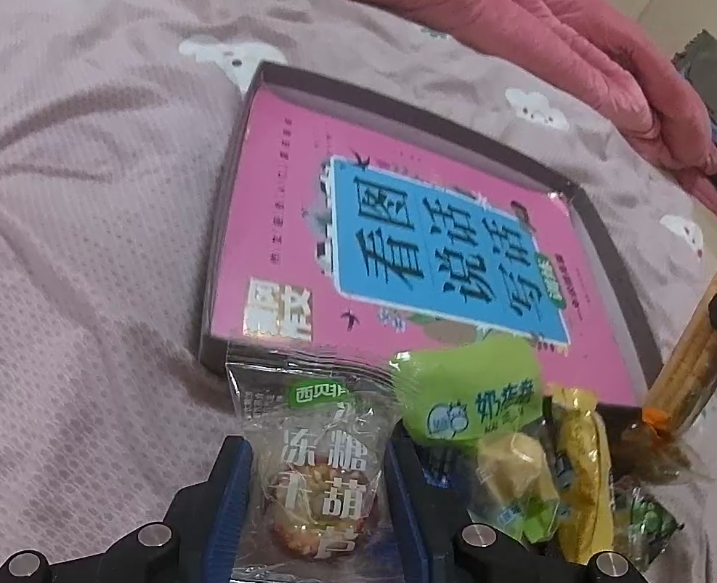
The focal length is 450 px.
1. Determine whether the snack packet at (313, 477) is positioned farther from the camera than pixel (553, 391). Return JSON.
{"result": false}
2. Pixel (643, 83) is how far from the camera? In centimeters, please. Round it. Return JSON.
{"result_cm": 83}
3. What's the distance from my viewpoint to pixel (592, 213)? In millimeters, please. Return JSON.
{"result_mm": 366}
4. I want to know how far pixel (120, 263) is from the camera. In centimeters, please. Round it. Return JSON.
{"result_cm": 17}
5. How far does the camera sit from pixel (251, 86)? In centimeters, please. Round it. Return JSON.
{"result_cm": 25}
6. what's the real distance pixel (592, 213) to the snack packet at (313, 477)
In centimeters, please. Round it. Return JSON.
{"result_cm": 37}
